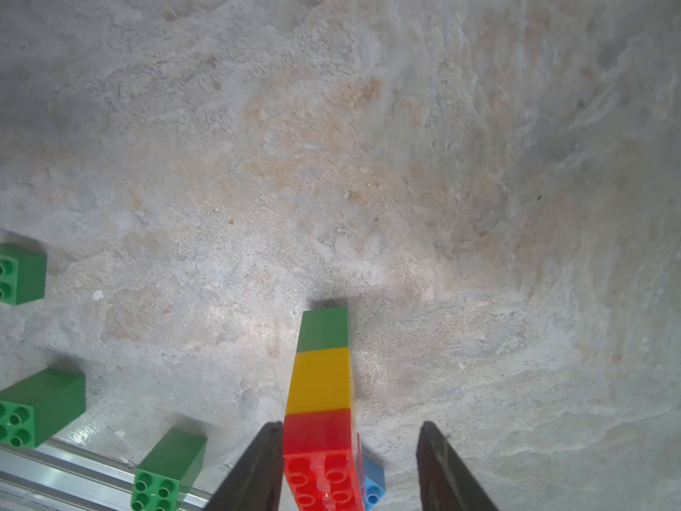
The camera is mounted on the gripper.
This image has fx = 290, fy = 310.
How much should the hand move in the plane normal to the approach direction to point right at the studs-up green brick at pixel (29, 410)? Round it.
Move the gripper 22 centimeters to the left and 8 centimeters down.
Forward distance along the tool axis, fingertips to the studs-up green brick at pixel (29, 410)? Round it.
Estimated 7 centimeters.
